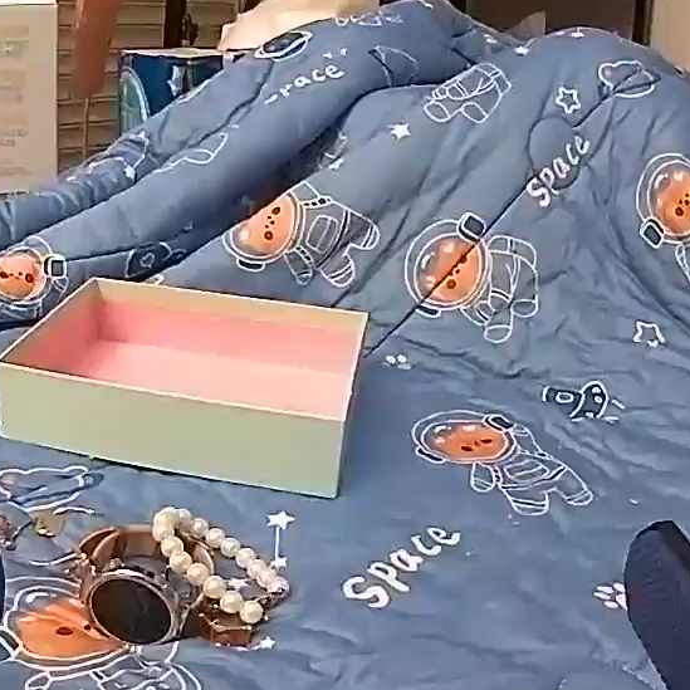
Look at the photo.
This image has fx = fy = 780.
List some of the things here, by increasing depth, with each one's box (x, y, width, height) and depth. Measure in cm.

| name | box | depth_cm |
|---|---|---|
| wristwatch | [78, 525, 129, 121] | 29.3 |
| white pearl bracelet | [151, 507, 138, 120] | 33.3 |

